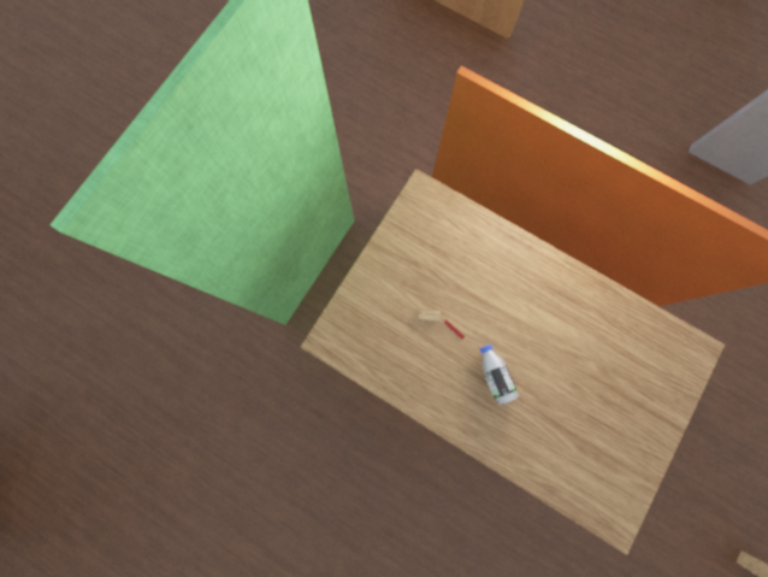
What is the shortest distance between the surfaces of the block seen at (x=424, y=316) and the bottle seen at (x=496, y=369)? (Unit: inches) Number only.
4.5
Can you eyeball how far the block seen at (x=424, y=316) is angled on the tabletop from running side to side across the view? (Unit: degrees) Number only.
5
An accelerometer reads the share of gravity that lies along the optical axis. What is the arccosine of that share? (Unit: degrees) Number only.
11
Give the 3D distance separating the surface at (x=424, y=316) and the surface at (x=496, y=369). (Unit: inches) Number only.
8.3
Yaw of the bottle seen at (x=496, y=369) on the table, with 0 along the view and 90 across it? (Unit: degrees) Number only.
20
